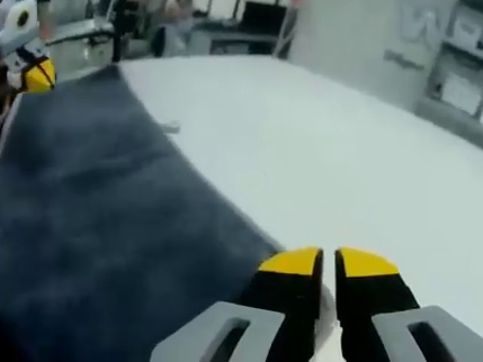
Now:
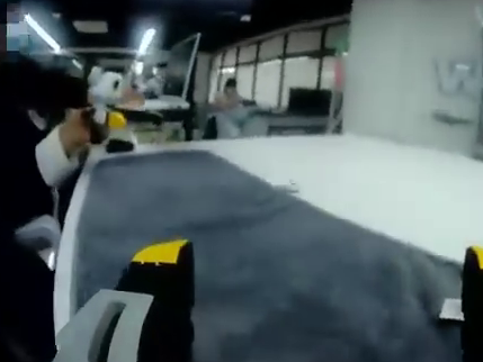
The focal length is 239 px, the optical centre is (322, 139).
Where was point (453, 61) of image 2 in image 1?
[420, 8]
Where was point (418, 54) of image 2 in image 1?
out of view
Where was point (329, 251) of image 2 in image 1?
[158, 222]
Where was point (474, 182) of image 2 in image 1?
[390, 146]
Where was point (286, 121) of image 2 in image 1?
[232, 36]
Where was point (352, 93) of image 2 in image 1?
[308, 19]
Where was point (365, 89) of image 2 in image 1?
[321, 14]
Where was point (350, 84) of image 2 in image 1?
[307, 10]
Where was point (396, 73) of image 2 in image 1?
[358, 5]
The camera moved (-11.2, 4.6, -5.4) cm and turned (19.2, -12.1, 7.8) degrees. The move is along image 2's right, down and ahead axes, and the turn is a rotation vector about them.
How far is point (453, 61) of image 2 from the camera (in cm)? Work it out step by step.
In image 1: (420, 8)
Lens distortion: too large to triangulate
Depth ≈ 238.3 cm
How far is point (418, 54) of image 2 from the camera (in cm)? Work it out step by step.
In image 1: out of view, so can't triangulate
Depth ≈ 260.8 cm
